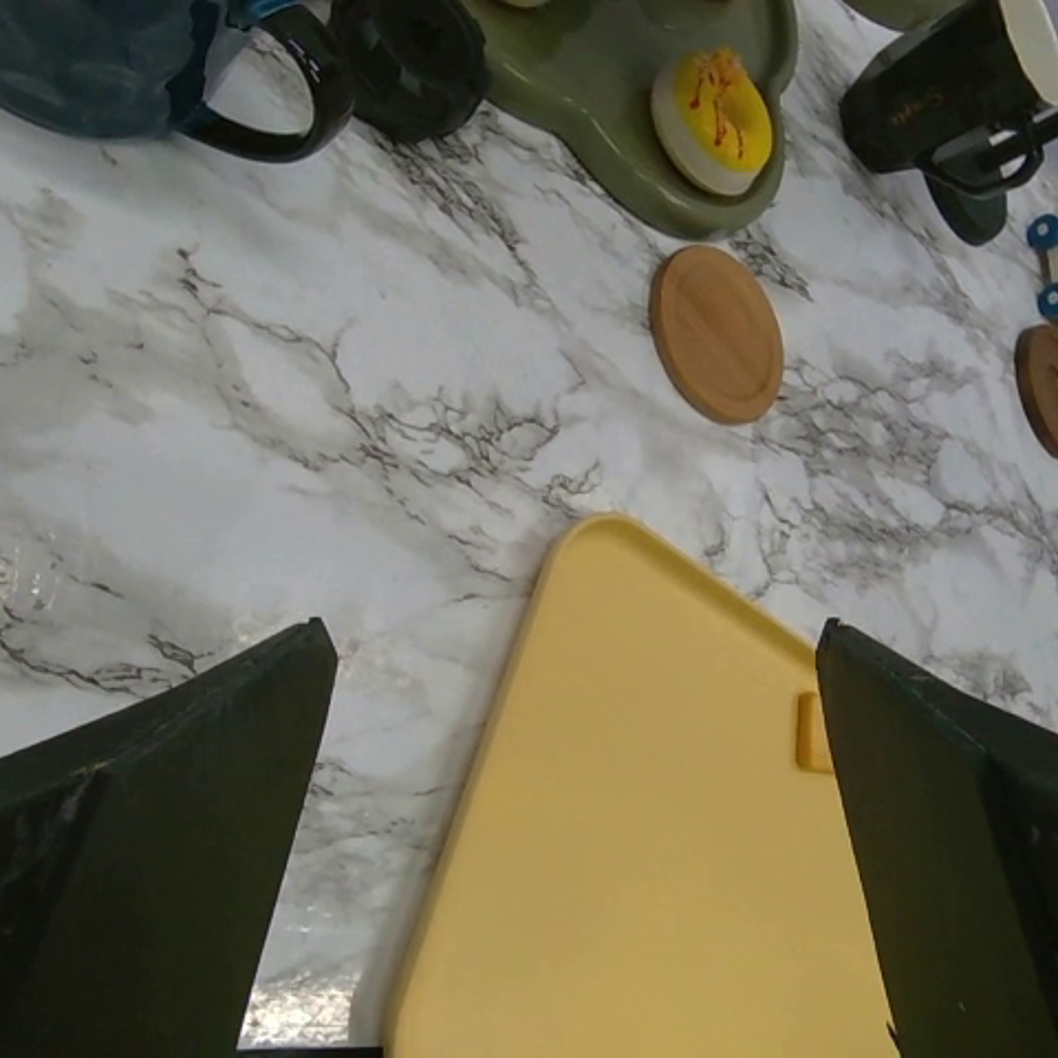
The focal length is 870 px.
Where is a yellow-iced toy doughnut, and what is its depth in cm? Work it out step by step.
Pixel: (708, 109)
Opposite edges: (677, 61), (749, 185)
Apparent span = sqrt((749 - 677)^2 + (185 - 61)^2) = 143 px
Actual span ≈ 6.6 cm
Distance from the camera = focal length * actual span / apparent span = 870 * 6.6 / 143 = 40.2 cm
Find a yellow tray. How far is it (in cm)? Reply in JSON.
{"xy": [644, 893], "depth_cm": 33.5}
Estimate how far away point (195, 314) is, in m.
0.27
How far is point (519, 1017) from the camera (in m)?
0.29
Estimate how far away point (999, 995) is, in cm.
8.2
